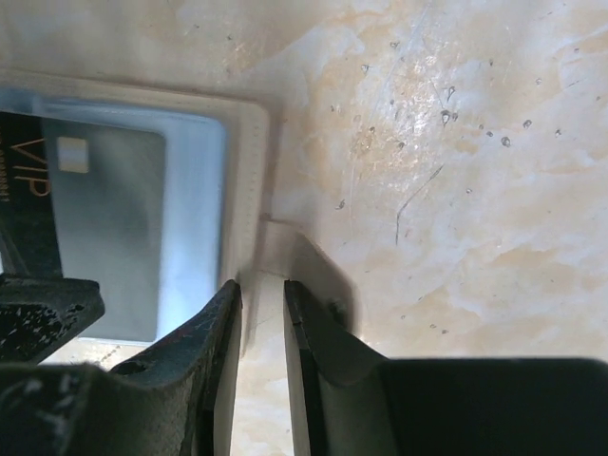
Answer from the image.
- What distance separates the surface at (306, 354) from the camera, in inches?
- Approximately 3 inches.
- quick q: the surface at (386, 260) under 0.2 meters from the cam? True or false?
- True.
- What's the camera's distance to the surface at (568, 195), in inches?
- Approximately 6 inches.
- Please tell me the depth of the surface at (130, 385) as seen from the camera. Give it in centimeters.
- Approximately 4 centimeters.
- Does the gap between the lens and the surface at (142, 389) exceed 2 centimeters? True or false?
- True.
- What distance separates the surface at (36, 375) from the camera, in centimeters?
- Approximately 3 centimeters.
